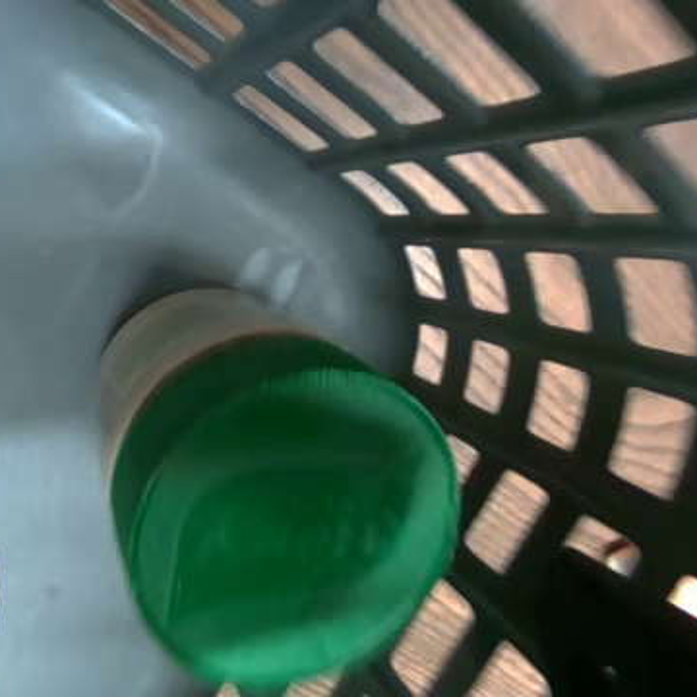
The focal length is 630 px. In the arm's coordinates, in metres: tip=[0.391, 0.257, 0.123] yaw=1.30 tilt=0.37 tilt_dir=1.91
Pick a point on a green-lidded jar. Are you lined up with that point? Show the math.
Green-lidded jar: pixel (283, 484)
Spot straight below the gripper: (229, 530)
Gap right in the image: about 0.009 m
Gap up in the image: about 0.008 m
Image right, in the arm's axes = (cos(yaw), sin(yaw)) = (cos(1.30), sin(1.30)) = (0.267, 0.964)
Image up, in the arm's axes = (-sin(yaw), cos(yaw)) = (-0.964, 0.267)
Move = gap right * image right + gap up * image up = 0.009 * (0.267, 0.964) + 0.008 * (-0.964, 0.267) = (-0.005, 0.011) m
Target = tip + move = (0.391, 0.257) + (-0.005, 0.011) = (0.386, 0.268) m
Length of the move = sqrt((-0.005)^2 + 0.011^2) = 0.012 m
Lined up (within 0.02 m)? 0.012 < 0.02, so yes
